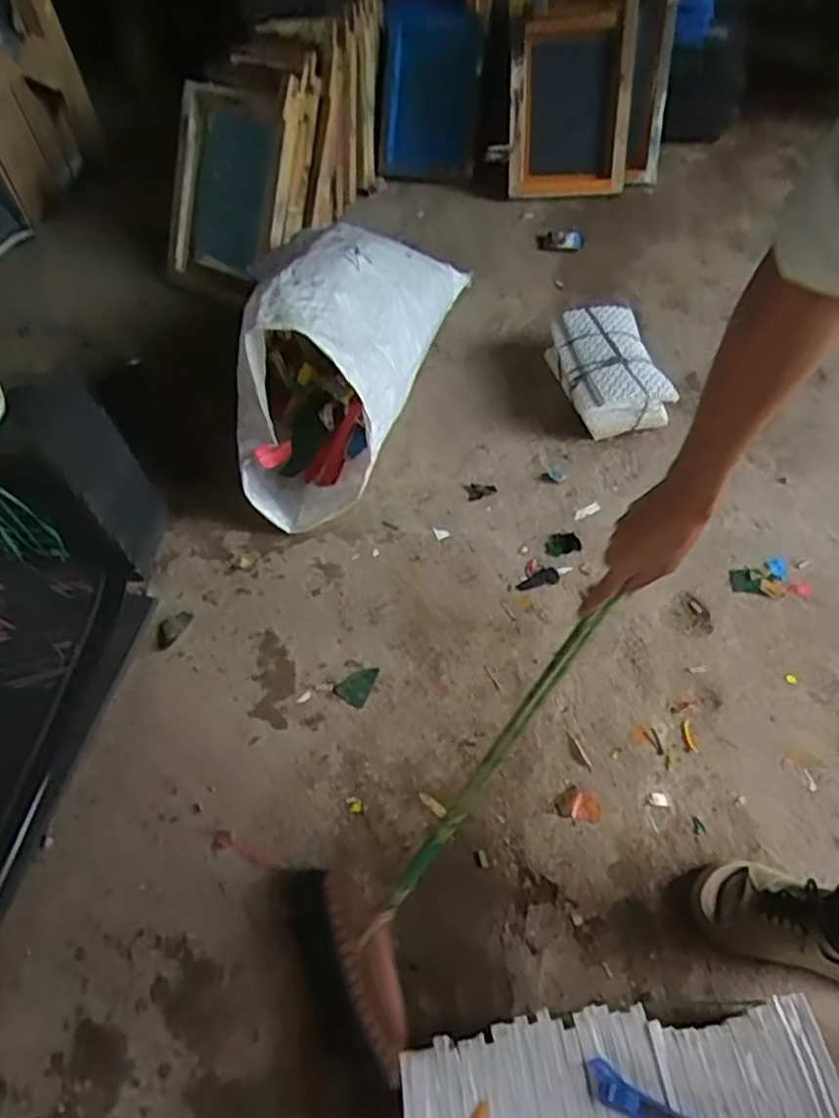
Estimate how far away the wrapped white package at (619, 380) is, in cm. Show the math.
Opposite edges: (575, 307), (644, 431)
True span ≈ 28.4 cm
Apparent span = sqrt((644 - 575)^2 + (431 - 307)^2) = 142 px
Focal length ≈ 710 px
Distance = focal length * true span / apparent span = 710 * 28.4 / 142 = 142.0 cm
